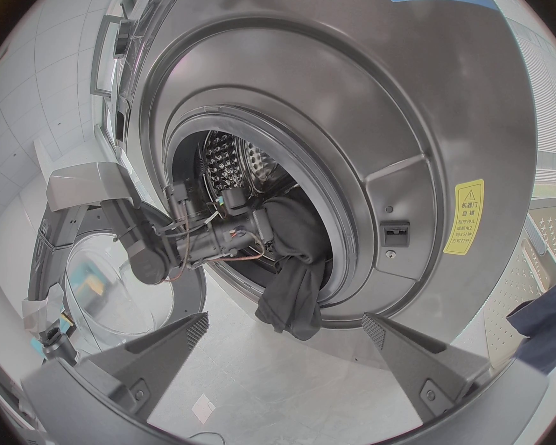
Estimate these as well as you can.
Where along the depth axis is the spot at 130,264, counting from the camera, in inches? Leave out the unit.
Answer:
7
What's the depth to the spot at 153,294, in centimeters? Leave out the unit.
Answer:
32
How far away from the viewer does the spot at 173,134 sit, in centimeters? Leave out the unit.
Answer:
17
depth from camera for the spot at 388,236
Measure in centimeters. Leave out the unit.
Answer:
11
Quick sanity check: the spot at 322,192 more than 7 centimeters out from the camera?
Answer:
yep
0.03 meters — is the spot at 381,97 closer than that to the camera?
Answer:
nope
